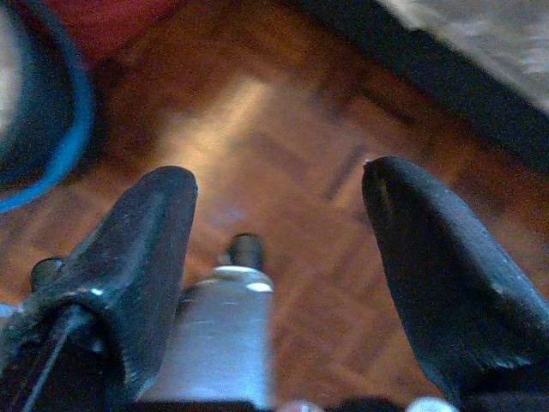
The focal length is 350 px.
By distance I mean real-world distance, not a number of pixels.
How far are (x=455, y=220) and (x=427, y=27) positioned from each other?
520mm

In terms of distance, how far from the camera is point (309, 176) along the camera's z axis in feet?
2.213

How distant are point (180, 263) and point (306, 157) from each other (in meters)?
0.606

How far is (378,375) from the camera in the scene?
69.4 centimetres

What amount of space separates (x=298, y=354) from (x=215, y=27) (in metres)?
0.654

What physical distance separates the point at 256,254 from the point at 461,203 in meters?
0.591

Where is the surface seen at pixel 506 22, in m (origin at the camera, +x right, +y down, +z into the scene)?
(0.289, -0.220, 0.416)

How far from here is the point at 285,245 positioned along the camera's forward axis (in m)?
0.670

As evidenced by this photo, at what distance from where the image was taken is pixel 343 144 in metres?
0.681

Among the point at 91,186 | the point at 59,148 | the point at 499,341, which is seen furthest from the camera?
the point at 91,186

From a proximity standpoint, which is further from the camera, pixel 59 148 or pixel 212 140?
pixel 212 140

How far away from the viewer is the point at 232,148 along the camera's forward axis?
658mm

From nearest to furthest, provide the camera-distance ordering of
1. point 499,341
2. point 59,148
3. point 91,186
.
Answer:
point 499,341, point 59,148, point 91,186

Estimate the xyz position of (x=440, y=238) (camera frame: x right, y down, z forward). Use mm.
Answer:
(32, 7, 64)

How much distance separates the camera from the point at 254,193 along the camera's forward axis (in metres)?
0.664

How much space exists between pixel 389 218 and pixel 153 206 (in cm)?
5.5

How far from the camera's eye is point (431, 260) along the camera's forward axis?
6.7 centimetres

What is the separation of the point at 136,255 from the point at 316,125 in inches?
25.37

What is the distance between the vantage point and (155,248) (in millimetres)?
64

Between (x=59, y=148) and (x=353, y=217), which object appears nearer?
(x=59, y=148)

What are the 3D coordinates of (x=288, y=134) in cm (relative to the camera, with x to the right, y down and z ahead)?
(3.4, -13.2, 66.9)

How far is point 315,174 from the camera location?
67.6cm
